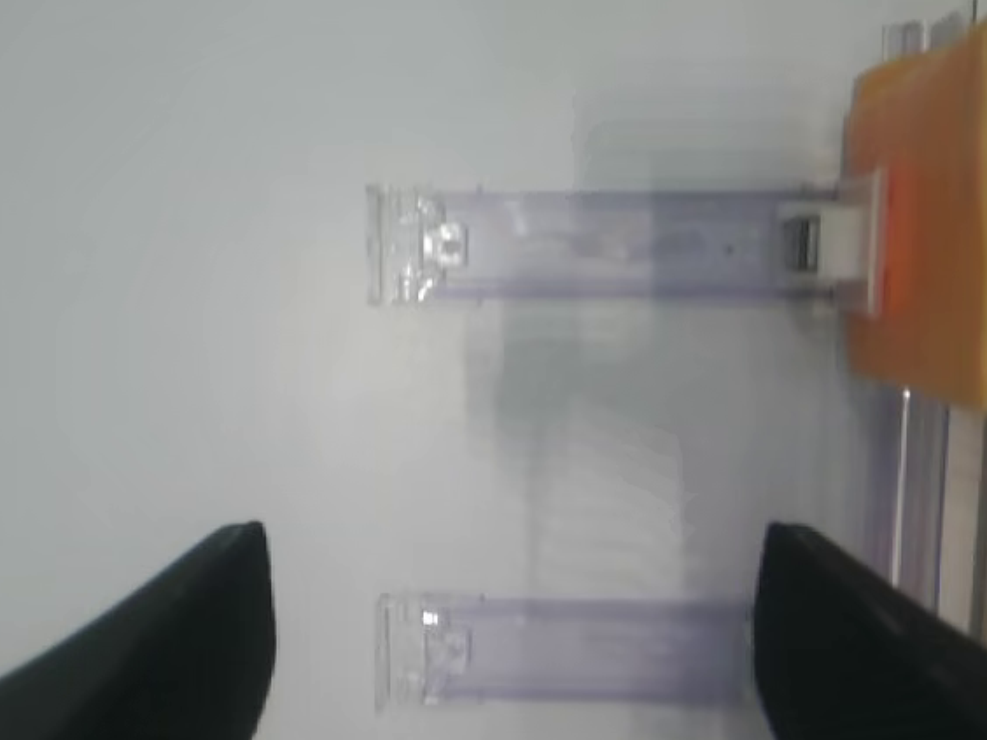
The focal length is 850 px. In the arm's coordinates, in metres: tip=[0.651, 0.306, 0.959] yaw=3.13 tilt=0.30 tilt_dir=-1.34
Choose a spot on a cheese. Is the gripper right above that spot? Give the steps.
Cheese: at (933, 207)
Where the gripper would land: (541, 395)
Error right in the image ≈ 0.096 m
Error up in the image ≈ 0.056 m
Image right, in the arm's axes = (cos(yaw), sin(yaw)) = (cos(3.13), sin(3.13)) = (-1.000, 0.012)
Image up, in the arm's axes = (-sin(yaw), cos(yaw)) = (-0.012, -1.000)
Move = error right × image right + error up × image up = 0.096 × (-1.000, 0.012) + 0.056 × (-0.012, -1.000) = (-0.097, -0.055) m
New position = tip + move = (0.651, 0.306) + (-0.097, -0.055) = (0.554, 0.251) m
Distance to move = √((-0.097)² + (-0.055)²) = 0.112 m
Lined up (within 0.02 m)? 0.112 ≥ 0.02, so no
